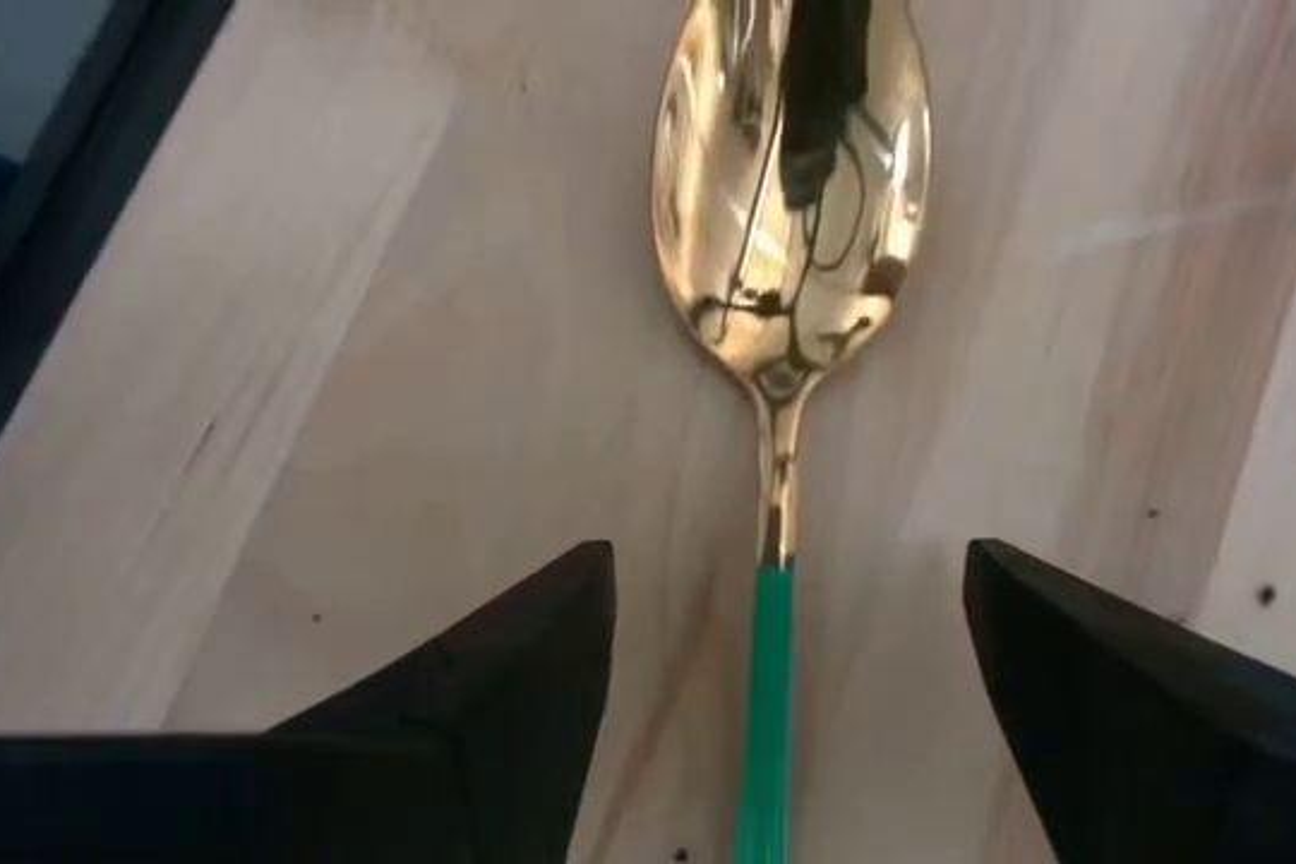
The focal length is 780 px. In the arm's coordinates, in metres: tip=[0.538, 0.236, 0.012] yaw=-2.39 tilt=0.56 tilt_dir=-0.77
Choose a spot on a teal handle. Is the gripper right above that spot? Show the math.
Teal handle: pixel (771, 687)
Going straight down, the gripper lands at: (791, 567)
Gap right in the picture ≈ -0.004 m
Gap up in the picture ≈ -0.017 m
Picture right, in the arm's axes = (cos(yaw), sin(yaw)) = (cos(-2.39), sin(-2.39)) = (-0.731, -0.683)
Picture up, in the arm's axes = (-sin(yaw), cos(yaw)) = (0.683, -0.731)
Move = gap right · picture right + gap up · picture up = -0.004 · (-0.731, -0.683) + (-0.017) · (0.683, -0.731) = (-0.009, 0.015) m
New position = tip + move = (0.538, 0.236) + (-0.009, 0.015) = (0.529, 0.251) m
Distance to move = √((-0.009)² + 0.015²) = 0.017 m
Lined up (within 0.02 m)? 0.017 < 0.02, so yes
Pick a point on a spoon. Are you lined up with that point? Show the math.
Spoon: pixel (793, 116)
Going straight down, the gripper lands at: (791, 567)
Gap right in the picture ≈ 0.000 m
Gap up in the picture ≈ 0.060 m
Picture right, in the arm's axes = (cos(yaw), sin(yaw)) = (cos(-2.39), sin(-2.39)) = (-0.731, -0.683)
Picture up, in the arm's axes = (-sin(yaw), cos(yaw)) = (0.683, -0.731)
Move = gap right · picture right + gap up · picture up = 0.000 · (-0.731, -0.683) + 0.060 · (0.683, -0.731) = (0.041, -0.044) m
New position = tip + move = (0.538, 0.236) + (0.041, -0.044) = (0.579, 0.192) m
Distance to move = √(0.041² + (-0.044)²) = 0.060 m
Lined up (within 0.02 m)? 0.060 ≥ 0.02, so no
